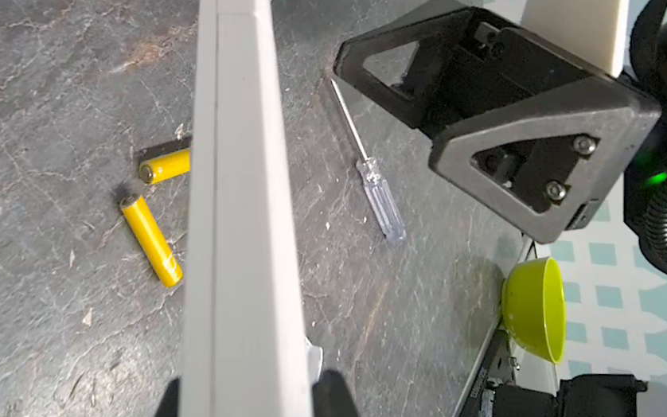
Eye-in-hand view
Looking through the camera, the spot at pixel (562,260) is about eighty-five centimetres away.
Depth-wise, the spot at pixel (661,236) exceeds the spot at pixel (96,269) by ten centimetres.
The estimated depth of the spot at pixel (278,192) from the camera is nine centimetres.
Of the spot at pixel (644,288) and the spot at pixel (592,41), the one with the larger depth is the spot at pixel (644,288).
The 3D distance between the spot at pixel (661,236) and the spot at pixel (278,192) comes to twenty-nine centimetres.
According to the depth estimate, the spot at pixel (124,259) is twenty-three centimetres from the camera.
